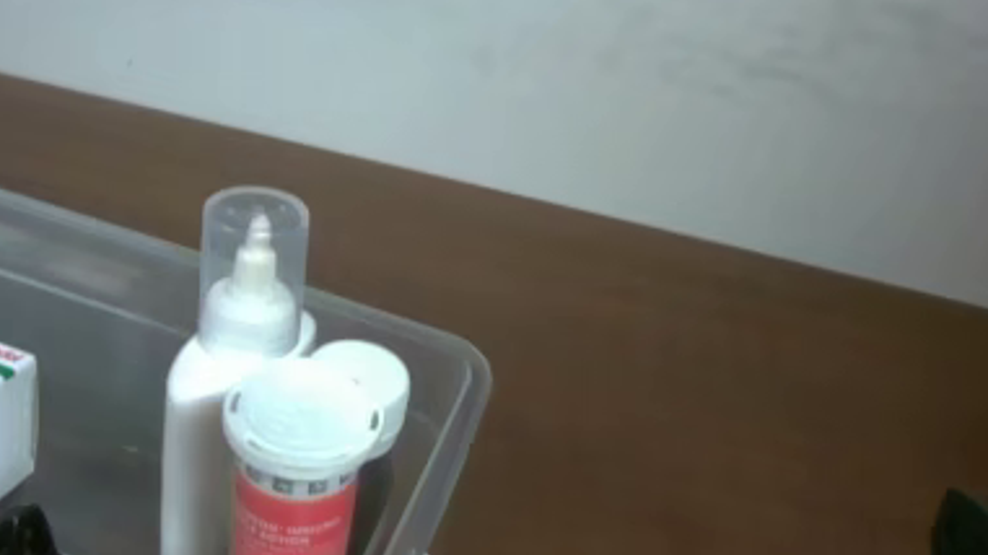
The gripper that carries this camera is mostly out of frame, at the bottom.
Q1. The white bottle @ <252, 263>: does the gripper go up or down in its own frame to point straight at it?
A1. down

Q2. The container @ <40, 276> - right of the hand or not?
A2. no

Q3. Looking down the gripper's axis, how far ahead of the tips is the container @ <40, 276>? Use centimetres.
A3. 19.8

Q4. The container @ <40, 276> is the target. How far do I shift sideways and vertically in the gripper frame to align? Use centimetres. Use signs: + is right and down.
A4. (-15.4, 6.5)

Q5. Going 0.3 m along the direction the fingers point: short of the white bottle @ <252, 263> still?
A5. no

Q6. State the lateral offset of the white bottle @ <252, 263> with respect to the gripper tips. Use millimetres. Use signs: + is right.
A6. -60

